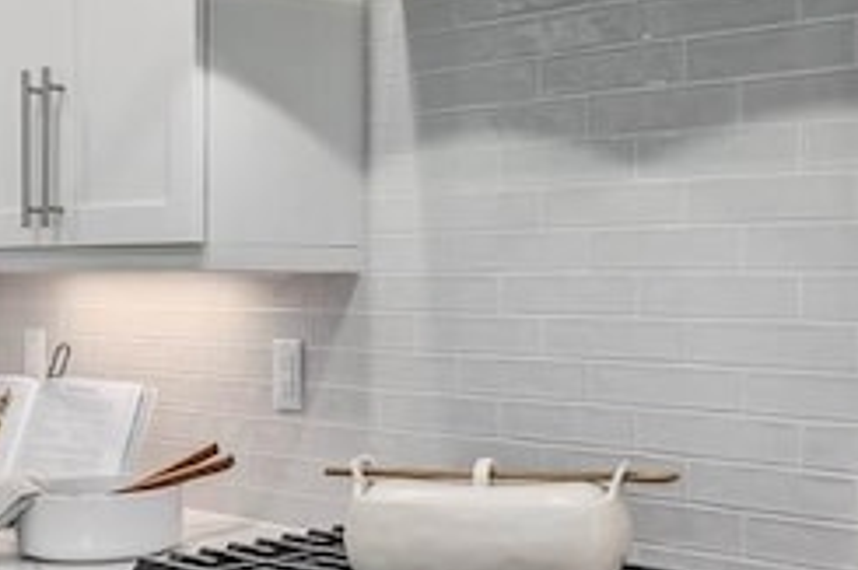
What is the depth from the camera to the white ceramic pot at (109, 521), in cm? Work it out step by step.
Opposite edges: (14, 526), (184, 516)
True span across the view: about 25.9 cm
Span in pixels = sqrt((184 - 14)^2 + (526 - 516)^2) = 170 px
Focal length: about 1550 px
Distance from the camera = focal length * true span / span in pixels = 1550 * 25.9 / 170 = 236.1 cm
